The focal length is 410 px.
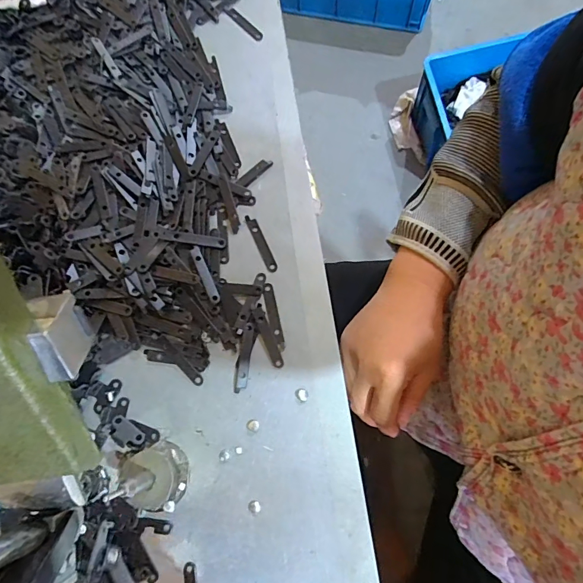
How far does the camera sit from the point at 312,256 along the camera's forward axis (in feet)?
1.12

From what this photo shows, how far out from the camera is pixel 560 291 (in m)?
0.21

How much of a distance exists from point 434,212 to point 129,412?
29.6 cm

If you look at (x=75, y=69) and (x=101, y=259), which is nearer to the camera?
(x=101, y=259)

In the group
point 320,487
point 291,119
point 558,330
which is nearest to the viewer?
point 558,330

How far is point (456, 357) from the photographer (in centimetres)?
32.7

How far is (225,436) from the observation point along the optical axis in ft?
1.02

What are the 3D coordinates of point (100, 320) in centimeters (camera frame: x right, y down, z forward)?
(-15.6, 2.3, 33.4)

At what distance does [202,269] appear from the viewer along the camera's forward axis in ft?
1.10

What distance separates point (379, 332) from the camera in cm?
33.3

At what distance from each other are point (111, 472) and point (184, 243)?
185 millimetres

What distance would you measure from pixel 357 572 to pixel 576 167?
28.5 centimetres

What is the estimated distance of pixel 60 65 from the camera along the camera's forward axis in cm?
38.9

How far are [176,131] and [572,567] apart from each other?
0.43 metres

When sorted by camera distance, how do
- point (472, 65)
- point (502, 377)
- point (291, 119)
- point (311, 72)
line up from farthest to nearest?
1. point (311, 72)
2. point (472, 65)
3. point (291, 119)
4. point (502, 377)

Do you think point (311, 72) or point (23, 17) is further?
point (311, 72)

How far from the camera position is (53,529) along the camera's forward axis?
17.9 cm

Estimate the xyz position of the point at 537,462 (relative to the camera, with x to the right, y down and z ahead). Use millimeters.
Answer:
(144, 100, 239)

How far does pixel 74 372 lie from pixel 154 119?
30.3 centimetres

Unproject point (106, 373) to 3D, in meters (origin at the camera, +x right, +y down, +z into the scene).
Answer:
(-0.146, 0.065, 0.324)

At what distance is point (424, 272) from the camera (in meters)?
0.34

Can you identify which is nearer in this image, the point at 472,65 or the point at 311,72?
the point at 472,65

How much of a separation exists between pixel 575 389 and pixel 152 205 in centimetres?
32.4
